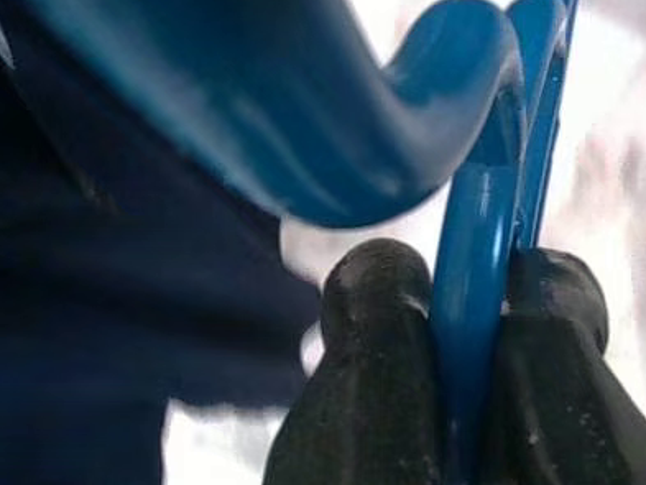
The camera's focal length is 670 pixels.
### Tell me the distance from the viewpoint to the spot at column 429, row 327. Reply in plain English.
The distance between the lens and the spot at column 429, row 327 is 76 mm.

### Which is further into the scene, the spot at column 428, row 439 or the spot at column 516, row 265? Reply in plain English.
Of the spot at column 428, row 439 and the spot at column 516, row 265, the more distant from the viewpoint is the spot at column 516, row 265.

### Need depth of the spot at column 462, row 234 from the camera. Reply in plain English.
The depth at the spot at column 462, row 234 is 78 mm.

